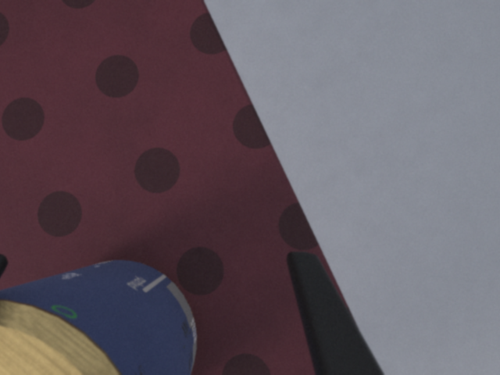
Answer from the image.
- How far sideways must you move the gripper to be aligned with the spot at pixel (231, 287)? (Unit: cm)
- 2.7 centimetres to the right
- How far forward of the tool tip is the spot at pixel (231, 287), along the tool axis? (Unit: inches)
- Approx. 2.5 inches
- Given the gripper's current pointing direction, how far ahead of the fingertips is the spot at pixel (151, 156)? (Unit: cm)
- Approx. 10.6 centimetres
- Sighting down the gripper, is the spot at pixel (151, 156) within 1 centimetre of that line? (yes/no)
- No
